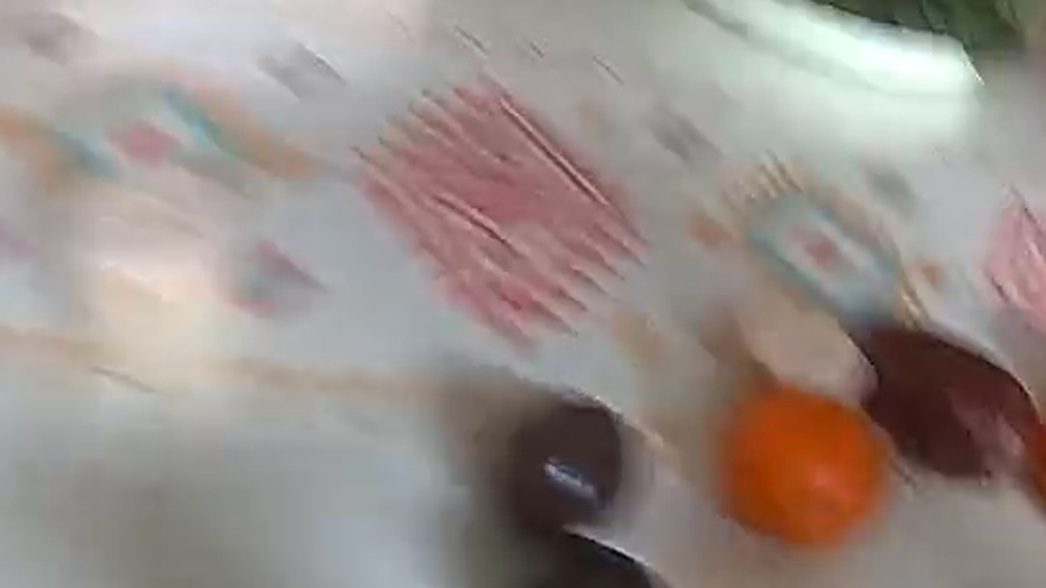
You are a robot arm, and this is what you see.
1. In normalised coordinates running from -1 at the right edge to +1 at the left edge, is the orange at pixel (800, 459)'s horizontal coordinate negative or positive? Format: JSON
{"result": "negative"}
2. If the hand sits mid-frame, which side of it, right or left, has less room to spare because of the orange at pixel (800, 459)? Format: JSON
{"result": "right"}
